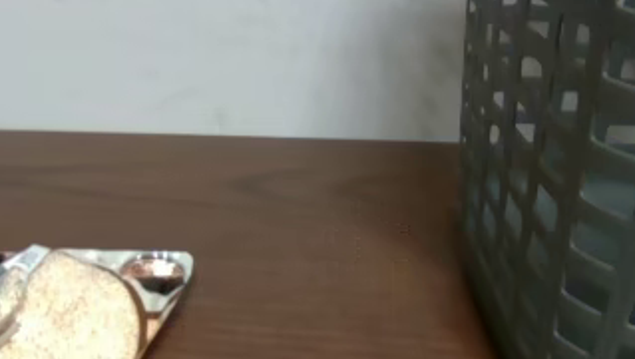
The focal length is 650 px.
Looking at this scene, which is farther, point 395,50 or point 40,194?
point 395,50

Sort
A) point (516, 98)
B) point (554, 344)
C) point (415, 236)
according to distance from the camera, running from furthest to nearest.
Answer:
point (415, 236)
point (516, 98)
point (554, 344)

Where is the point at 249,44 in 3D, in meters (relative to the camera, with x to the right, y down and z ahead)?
(-0.060, -0.117, 0.579)

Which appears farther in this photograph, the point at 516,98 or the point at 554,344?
the point at 516,98

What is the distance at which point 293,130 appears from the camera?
61.9 centimetres

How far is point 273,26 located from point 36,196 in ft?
0.80

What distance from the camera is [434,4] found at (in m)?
0.57

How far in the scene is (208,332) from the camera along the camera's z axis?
1.208 ft

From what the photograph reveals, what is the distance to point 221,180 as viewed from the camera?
21.28 inches

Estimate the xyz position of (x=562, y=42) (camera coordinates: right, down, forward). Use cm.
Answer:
(8.9, -4.9, 24.7)

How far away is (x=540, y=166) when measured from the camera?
278mm

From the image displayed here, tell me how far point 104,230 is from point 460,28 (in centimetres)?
34.2

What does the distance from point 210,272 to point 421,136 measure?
28.0 centimetres

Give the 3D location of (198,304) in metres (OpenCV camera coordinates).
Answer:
(-0.074, 0.077, 0.391)

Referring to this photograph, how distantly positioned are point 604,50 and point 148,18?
435 millimetres

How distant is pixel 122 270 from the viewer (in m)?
0.38

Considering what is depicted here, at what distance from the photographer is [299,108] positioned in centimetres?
60.8

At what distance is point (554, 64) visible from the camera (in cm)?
25.4

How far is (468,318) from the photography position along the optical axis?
39.2 centimetres

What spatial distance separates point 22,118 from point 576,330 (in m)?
0.53

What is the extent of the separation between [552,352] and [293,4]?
38.0cm

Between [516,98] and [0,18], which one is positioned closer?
[516,98]

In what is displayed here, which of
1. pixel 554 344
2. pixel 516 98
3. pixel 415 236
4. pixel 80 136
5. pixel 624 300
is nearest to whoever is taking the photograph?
pixel 624 300
